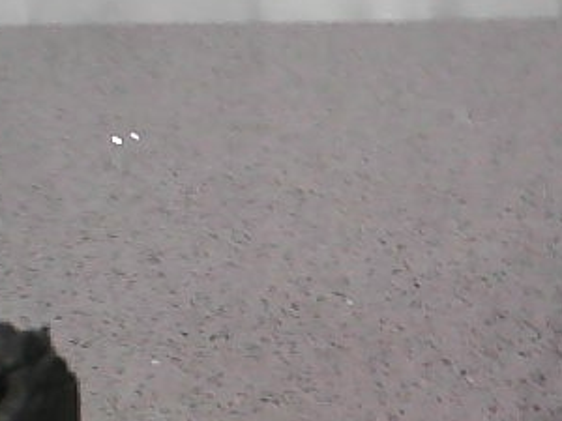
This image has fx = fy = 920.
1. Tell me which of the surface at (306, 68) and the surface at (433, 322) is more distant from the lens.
The surface at (306, 68).
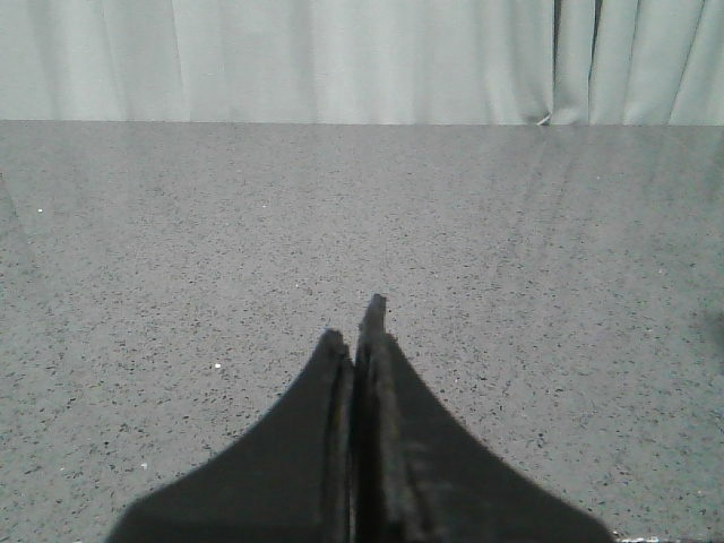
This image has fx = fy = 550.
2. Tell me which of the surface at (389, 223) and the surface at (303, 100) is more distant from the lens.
The surface at (303, 100).
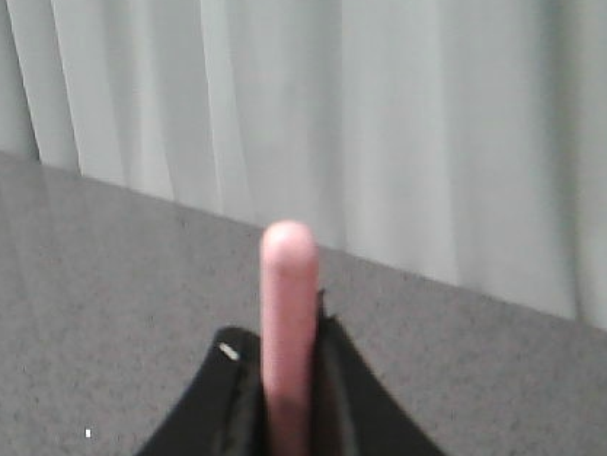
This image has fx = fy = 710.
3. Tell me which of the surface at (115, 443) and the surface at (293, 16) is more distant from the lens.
The surface at (293, 16).
